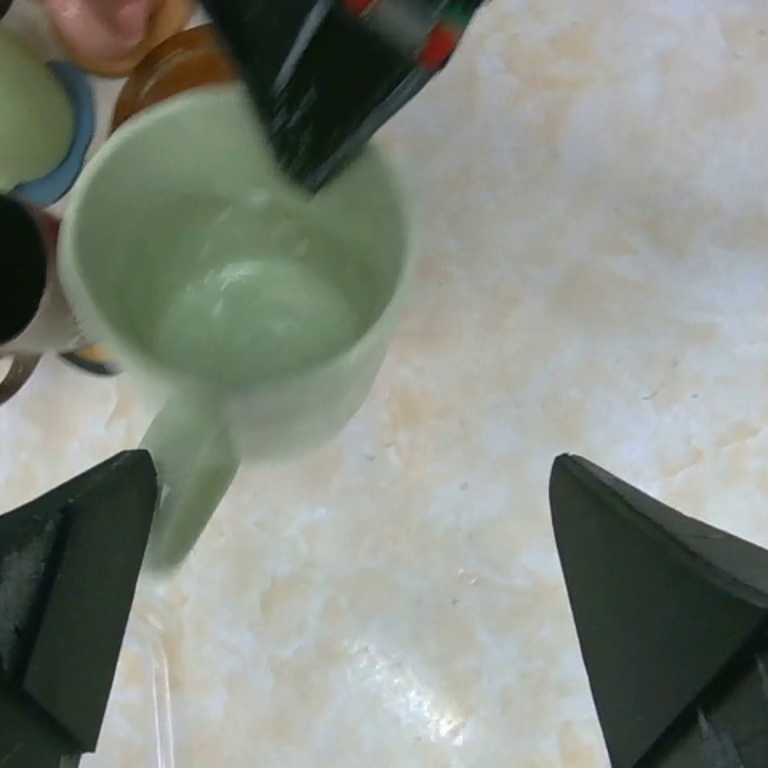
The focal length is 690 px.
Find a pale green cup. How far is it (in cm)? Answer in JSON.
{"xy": [232, 276], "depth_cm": 22.9}
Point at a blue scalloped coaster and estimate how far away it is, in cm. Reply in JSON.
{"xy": [44, 184], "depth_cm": 38.2}
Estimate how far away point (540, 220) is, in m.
0.307
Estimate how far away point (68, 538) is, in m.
0.104
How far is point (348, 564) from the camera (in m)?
0.329
